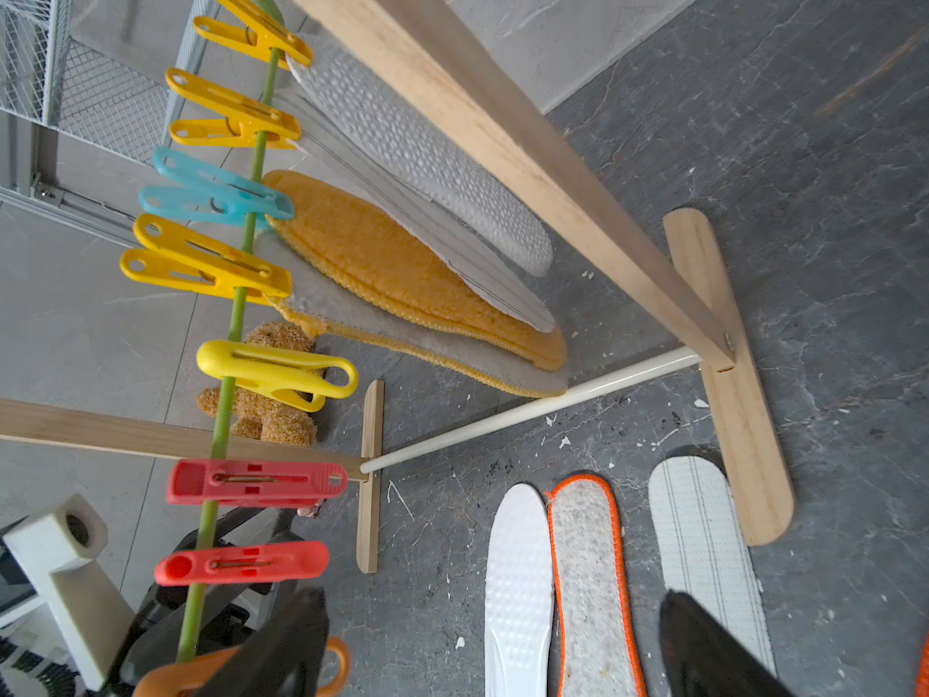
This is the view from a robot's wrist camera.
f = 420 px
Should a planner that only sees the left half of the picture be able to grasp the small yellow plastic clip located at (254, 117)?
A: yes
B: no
A
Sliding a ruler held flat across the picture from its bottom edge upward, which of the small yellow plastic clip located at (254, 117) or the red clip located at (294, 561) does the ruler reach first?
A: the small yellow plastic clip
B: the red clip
B
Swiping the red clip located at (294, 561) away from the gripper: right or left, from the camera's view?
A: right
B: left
B
